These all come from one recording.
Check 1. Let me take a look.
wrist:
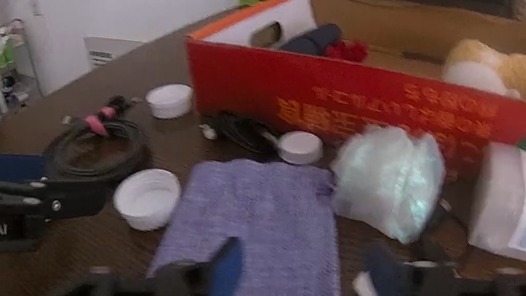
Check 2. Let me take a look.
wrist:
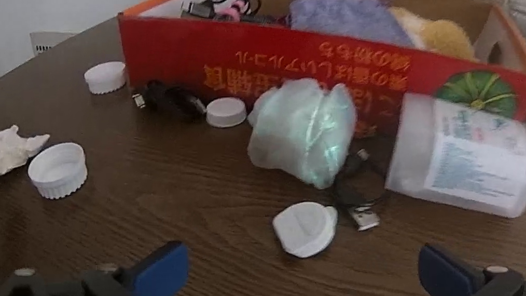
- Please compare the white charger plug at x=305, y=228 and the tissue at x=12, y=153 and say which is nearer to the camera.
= white charger plug
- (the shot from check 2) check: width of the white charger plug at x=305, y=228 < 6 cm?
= Yes.
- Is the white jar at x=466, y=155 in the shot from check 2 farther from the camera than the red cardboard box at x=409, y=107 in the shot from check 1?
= No.
